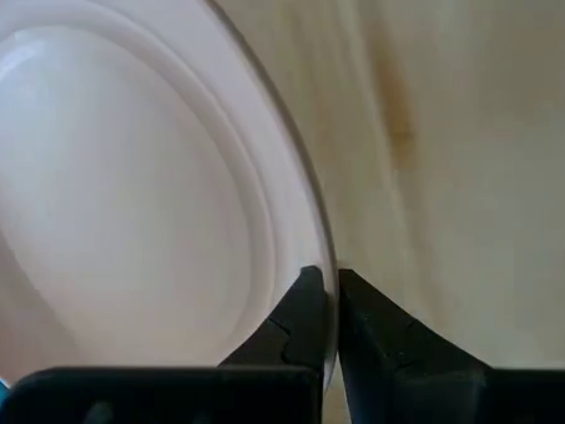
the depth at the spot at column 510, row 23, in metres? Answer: about 0.179 metres
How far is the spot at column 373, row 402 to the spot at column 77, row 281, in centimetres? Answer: about 14.4 centimetres
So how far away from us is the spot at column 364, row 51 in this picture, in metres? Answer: about 0.210 metres
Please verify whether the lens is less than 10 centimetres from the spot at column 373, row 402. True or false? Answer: true
